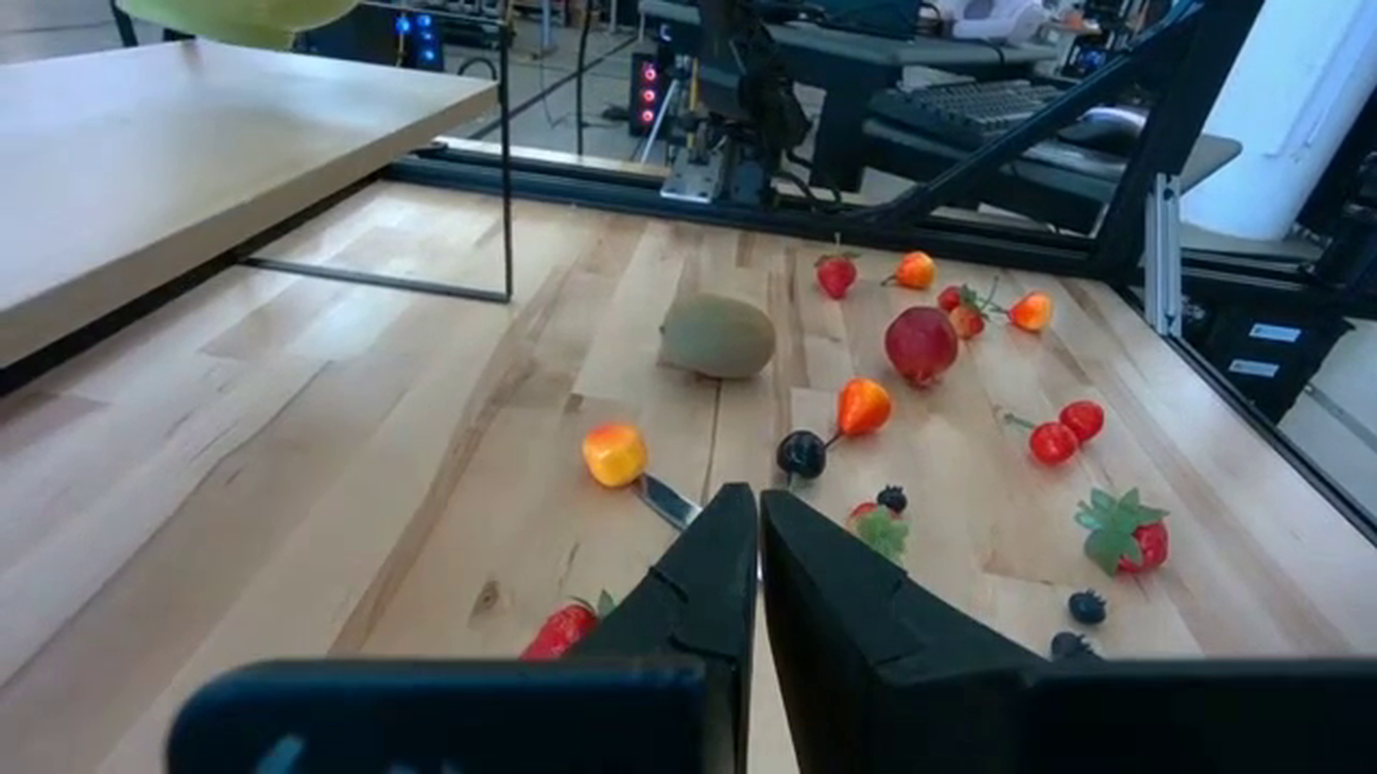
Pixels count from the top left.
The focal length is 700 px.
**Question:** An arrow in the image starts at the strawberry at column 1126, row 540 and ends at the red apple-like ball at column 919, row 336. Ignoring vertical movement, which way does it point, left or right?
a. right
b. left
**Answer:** b

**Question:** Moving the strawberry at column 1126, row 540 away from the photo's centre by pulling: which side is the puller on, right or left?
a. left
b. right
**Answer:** b

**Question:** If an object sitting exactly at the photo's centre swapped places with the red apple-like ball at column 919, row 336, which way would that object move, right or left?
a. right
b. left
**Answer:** a

